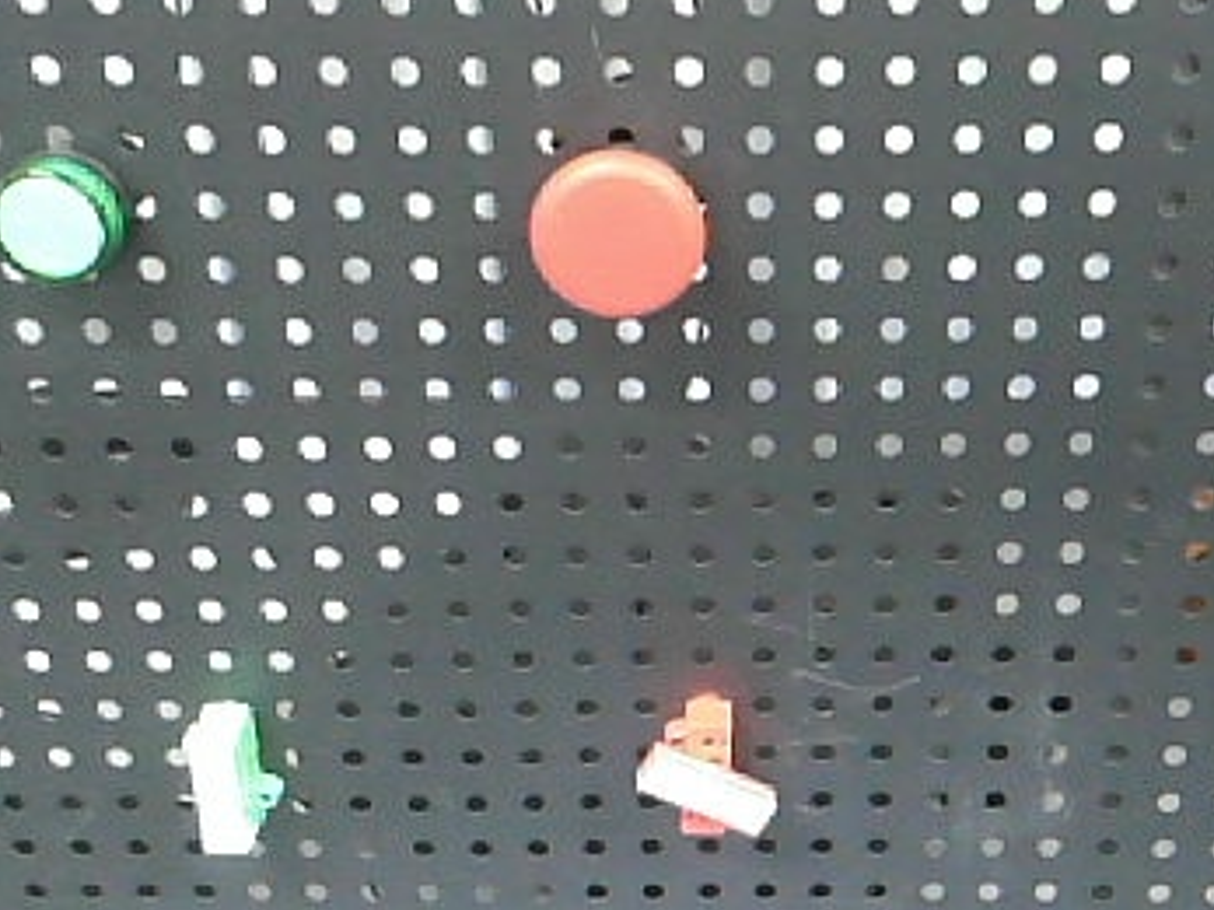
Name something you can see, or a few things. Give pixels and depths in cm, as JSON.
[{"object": "green round push button", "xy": [57, 218], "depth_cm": 38.7}, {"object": "black perforated pegboard panel", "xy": [1075, 397], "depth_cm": 41.8}]
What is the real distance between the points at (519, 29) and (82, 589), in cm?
19.0
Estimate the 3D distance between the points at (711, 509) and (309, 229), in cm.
11.9
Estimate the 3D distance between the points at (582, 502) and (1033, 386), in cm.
11.6
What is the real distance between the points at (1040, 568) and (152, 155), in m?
0.24
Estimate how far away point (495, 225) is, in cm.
39.8
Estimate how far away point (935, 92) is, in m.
0.38
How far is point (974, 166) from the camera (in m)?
0.39
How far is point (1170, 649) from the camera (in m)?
0.45
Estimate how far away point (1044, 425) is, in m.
0.42
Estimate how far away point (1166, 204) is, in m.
0.40
